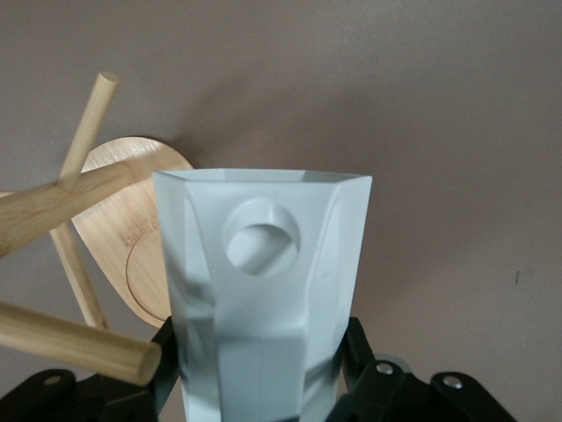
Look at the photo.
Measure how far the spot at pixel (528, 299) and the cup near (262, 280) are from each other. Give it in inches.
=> about 19.6 inches
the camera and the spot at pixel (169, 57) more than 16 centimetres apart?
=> yes
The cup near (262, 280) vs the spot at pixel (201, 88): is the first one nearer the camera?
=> yes
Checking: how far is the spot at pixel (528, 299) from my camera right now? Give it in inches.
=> about 18.1 inches
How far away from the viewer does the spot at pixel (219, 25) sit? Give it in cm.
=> about 32.0 centimetres
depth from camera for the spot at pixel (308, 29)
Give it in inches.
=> about 13.1 inches
